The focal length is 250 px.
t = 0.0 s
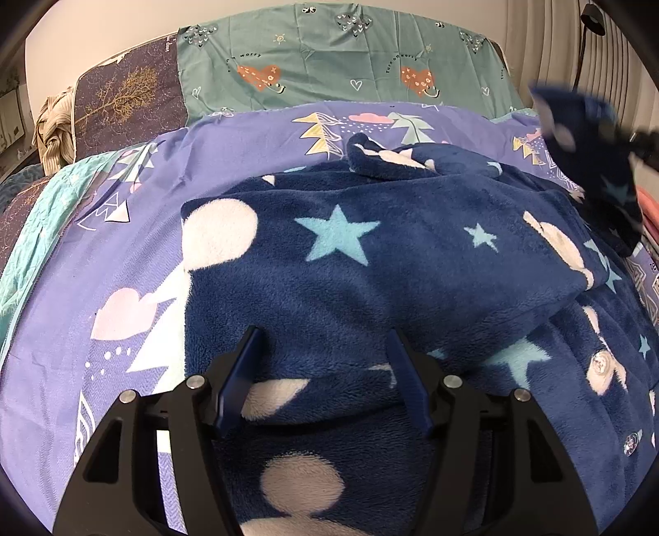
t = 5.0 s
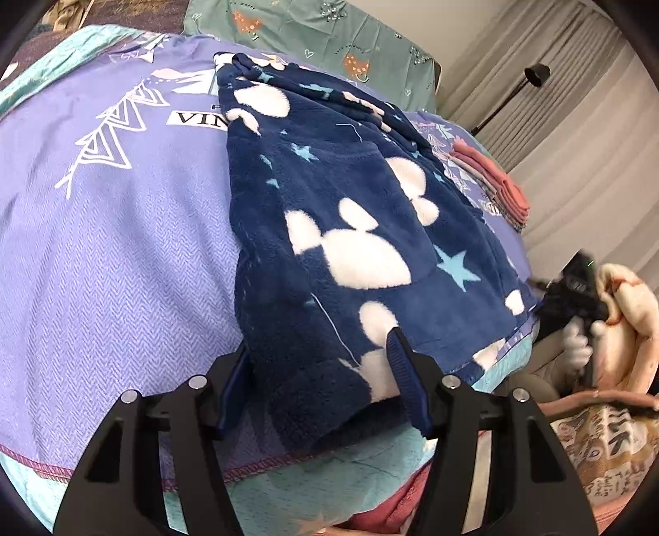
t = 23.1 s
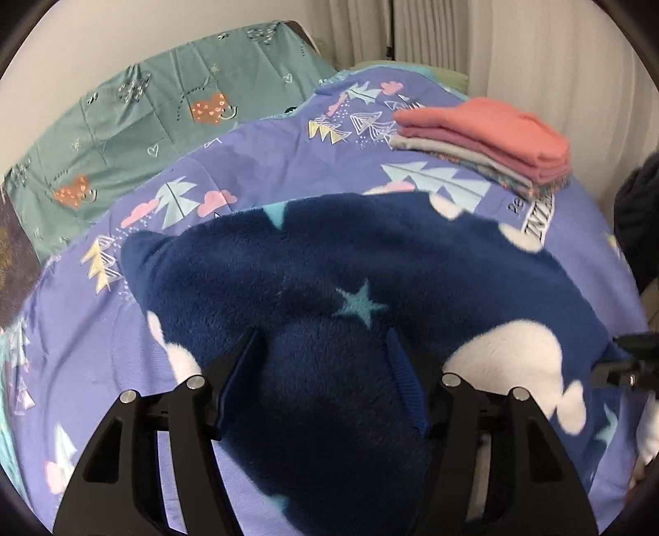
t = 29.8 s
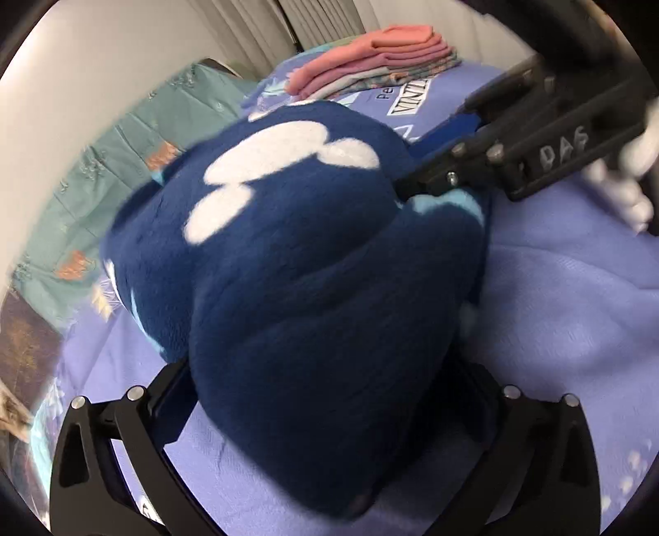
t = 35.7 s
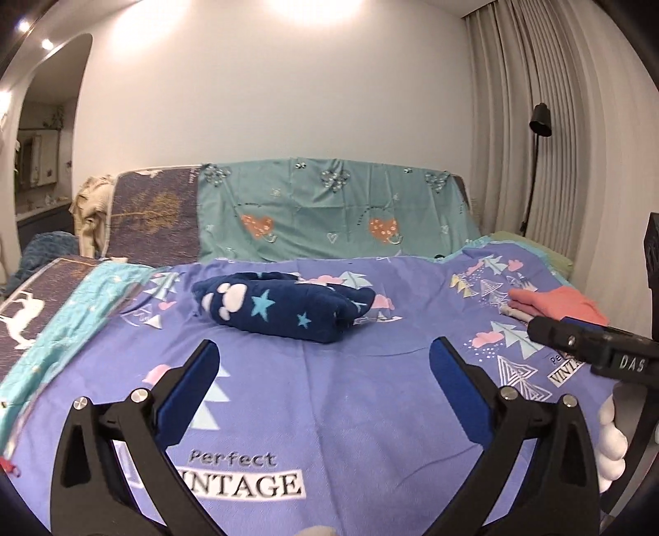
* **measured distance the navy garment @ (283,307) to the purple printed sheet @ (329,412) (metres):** 0.21
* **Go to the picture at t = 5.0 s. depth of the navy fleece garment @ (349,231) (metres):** 0.16
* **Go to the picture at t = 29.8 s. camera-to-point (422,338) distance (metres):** 0.08
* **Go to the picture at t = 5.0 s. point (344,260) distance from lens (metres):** 0.14
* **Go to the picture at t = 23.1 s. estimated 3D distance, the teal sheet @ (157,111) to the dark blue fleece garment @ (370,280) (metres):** 0.96
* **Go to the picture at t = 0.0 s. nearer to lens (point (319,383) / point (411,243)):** point (319,383)
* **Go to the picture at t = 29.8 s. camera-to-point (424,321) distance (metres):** 0.08
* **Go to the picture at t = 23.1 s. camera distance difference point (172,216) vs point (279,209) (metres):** 0.26
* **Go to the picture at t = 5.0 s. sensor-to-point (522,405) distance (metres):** 0.05
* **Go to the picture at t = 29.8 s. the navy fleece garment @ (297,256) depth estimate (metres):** 0.08
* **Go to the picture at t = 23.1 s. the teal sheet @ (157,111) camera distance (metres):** 0.61
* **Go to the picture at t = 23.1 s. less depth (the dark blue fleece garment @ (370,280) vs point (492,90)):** dark blue fleece garment @ (370,280)
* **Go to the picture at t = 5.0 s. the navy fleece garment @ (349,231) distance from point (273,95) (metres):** 0.19
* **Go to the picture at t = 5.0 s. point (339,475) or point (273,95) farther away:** point (273,95)
